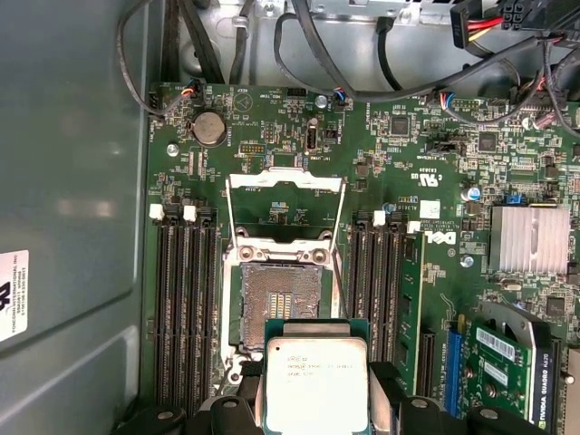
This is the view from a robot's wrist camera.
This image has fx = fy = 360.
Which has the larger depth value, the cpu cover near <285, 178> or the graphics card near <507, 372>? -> the cpu cover
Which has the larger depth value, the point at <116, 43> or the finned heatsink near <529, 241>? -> the finned heatsink near <529, 241>
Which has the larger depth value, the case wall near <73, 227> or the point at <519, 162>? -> the point at <519, 162>
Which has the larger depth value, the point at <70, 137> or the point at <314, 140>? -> the point at <314, 140>
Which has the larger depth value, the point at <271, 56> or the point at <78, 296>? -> the point at <271, 56>
